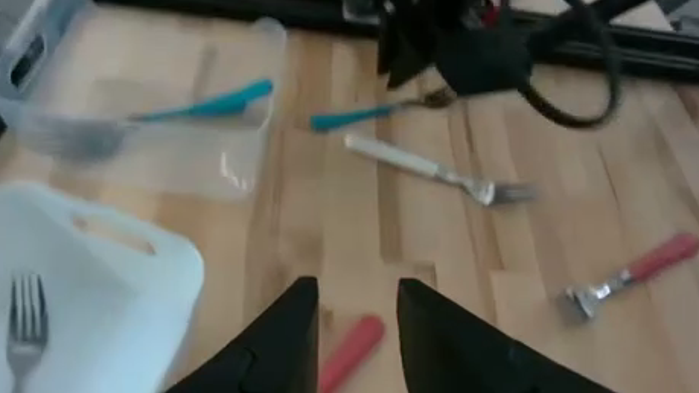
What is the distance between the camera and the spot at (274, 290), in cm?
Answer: Around 34.8 centimetres.
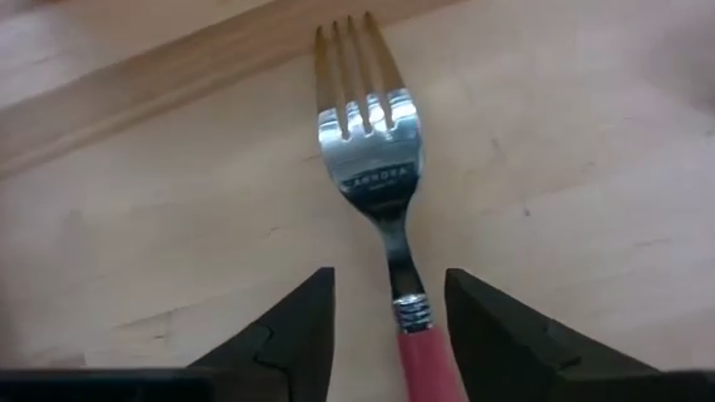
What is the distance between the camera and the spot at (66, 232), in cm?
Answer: Around 13.7 centimetres.
